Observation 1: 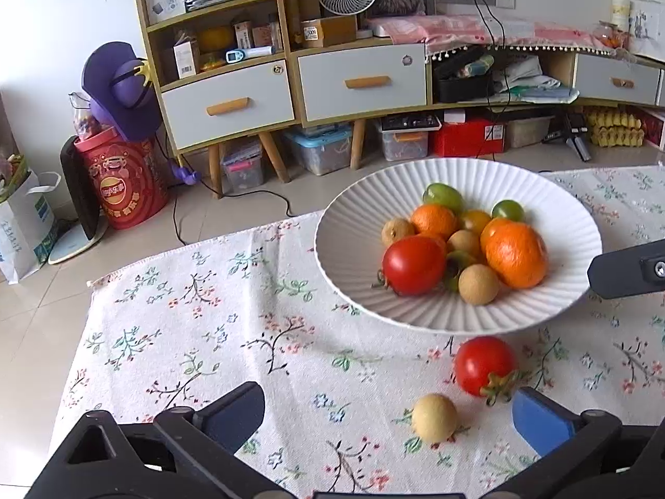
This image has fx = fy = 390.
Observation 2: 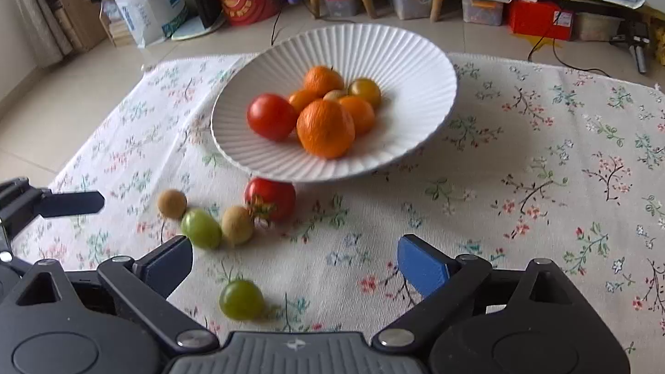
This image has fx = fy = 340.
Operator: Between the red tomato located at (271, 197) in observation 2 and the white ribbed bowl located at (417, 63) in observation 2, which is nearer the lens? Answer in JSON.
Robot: {"answer": "red tomato"}
